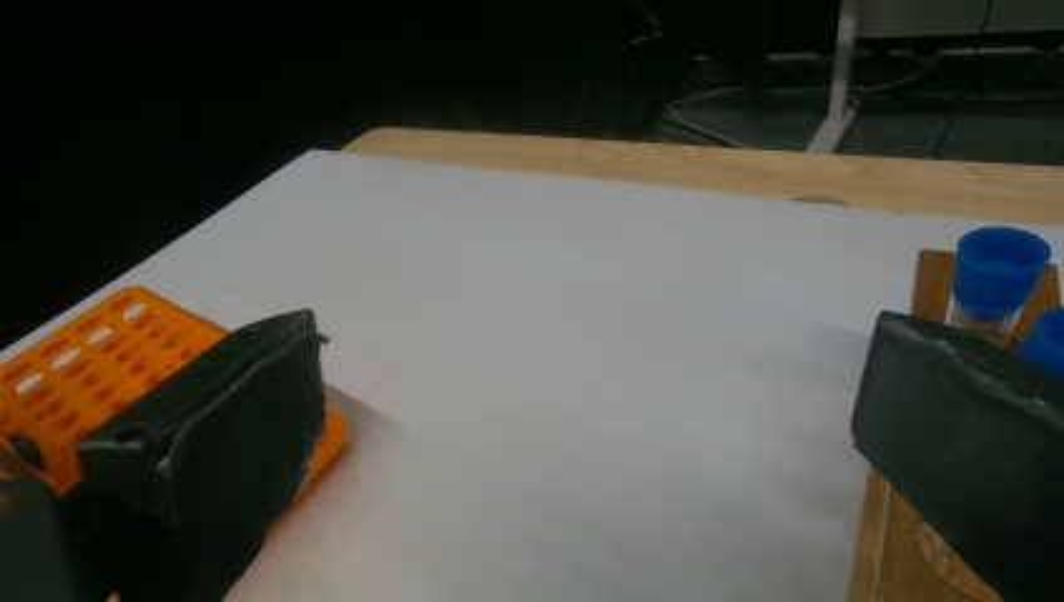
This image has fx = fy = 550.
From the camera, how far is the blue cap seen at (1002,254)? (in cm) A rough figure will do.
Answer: 13
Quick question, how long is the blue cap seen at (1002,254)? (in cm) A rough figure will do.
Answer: 2
